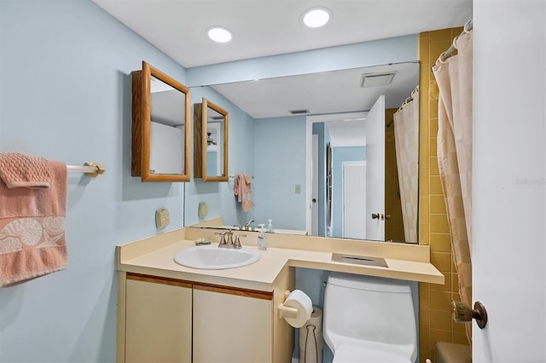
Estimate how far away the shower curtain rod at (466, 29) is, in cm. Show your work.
Edges: (472, 21), (442, 61)
Actual span ≈ 23.0 cm
Apparent span = √((472 − 442)² + (61 − 21)²) = 50 px
Focal length ≈ 250 px
Distance from the camera = focal length × actual span ÷ apparent span = 250 × 23.0 ÷ 50 = 115.0 cm
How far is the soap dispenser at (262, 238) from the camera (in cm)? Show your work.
Edges: (261, 224), (262, 250)
Actual span ≈ 18.0 cm
Apparent span = √((262 − 261)² + (250 − 224)²) = 26 px
Distance from the camera = focal length × actual span ÷ apparent span = 250 × 18.0 ÷ 26 = 173.1 cm
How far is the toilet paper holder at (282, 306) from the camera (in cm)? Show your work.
Edges: (288, 290), (288, 317)
Actual span ≈ 13.2 cm
Apparent span = 317 − 290 = 27 px
Distance from the camera = focal length × actual span ÷ apparent span = 250 × 13.2 ÷ 27 = 122.2 cm
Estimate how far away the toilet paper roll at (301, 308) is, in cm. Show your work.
Edges: (298, 289), (298, 328)
Actual span ≈ 19.1 cm
Apparent span = 328 − 289 = 39 px
Distance from the camera = focal length × actual span ÷ apparent span = 250 × 19.1 ÷ 39 = 122.4 cm
